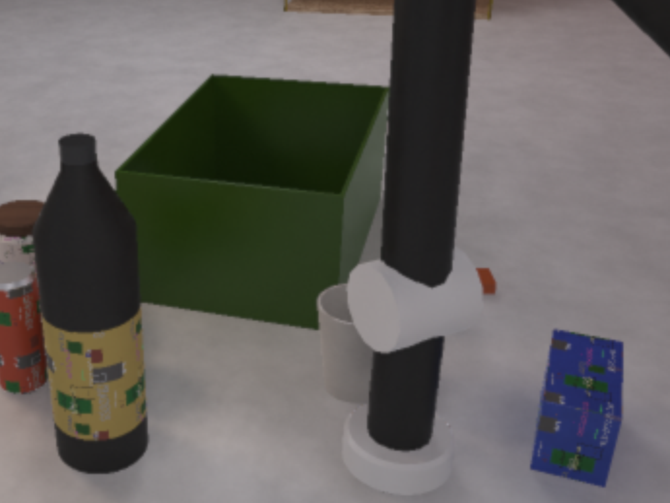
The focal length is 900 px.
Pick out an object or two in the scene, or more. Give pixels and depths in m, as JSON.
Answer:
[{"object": "box", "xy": [579, 408], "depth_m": 0.819}, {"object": "can", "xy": [16, 327], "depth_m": 0.850}, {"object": "bottle", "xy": [92, 315], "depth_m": 0.722}]

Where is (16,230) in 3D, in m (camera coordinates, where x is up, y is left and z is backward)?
(0.022, 0.333, -0.900)

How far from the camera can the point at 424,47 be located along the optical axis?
65.5 cm

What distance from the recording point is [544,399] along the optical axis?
82.7 centimetres

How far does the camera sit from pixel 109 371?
75.4 centimetres

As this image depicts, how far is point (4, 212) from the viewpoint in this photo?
923 mm

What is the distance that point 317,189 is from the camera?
4.506ft

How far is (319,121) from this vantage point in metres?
1.323

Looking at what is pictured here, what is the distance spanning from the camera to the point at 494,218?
1.320m

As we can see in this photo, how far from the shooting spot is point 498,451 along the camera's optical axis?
2.885 feet
